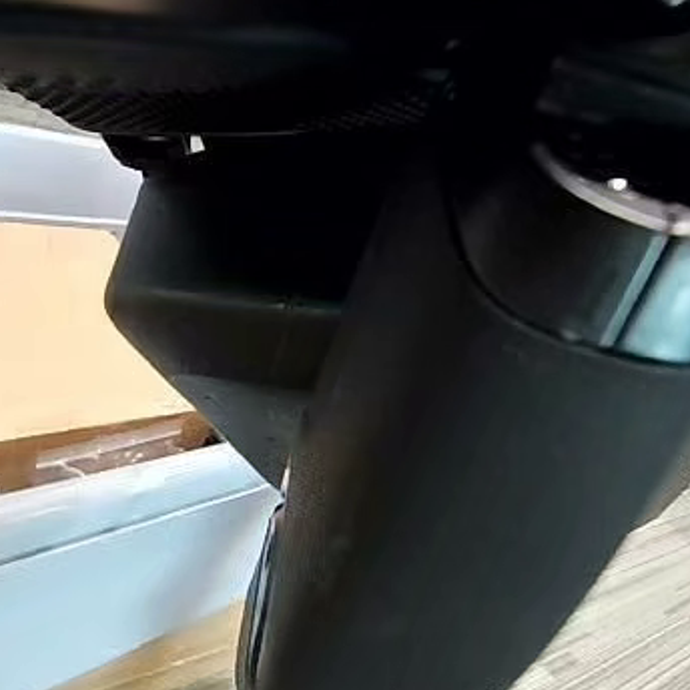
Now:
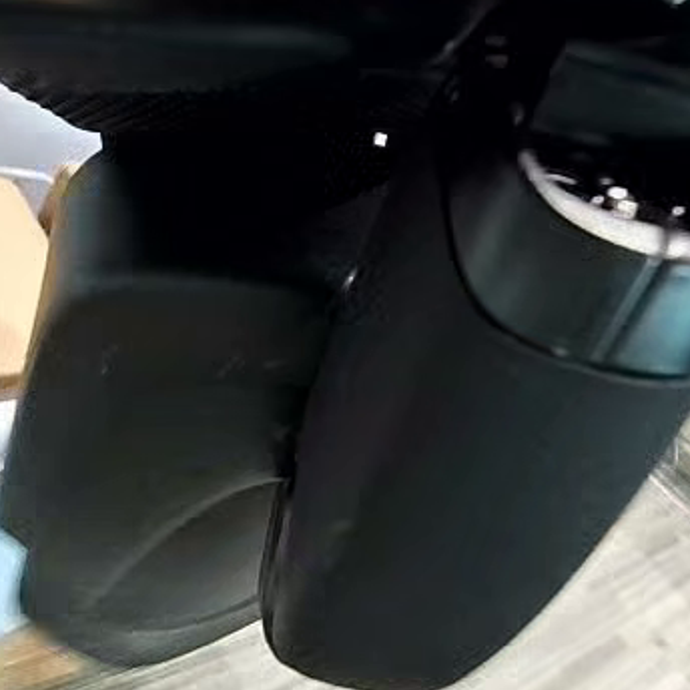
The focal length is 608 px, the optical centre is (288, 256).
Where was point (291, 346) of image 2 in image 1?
moved
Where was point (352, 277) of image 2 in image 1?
moved
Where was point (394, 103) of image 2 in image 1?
on the gripper
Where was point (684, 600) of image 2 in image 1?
out of view
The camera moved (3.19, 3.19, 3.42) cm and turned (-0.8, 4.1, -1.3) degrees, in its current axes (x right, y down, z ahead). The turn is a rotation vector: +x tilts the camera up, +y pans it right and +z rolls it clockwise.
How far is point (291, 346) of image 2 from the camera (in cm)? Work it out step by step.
Same point in image 1: it moved, so can't triangulate
Depth ≈ 7.6 cm
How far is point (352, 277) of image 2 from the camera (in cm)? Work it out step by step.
Same point in image 1: it moved, so can't triangulate
Depth ≈ 7.3 cm
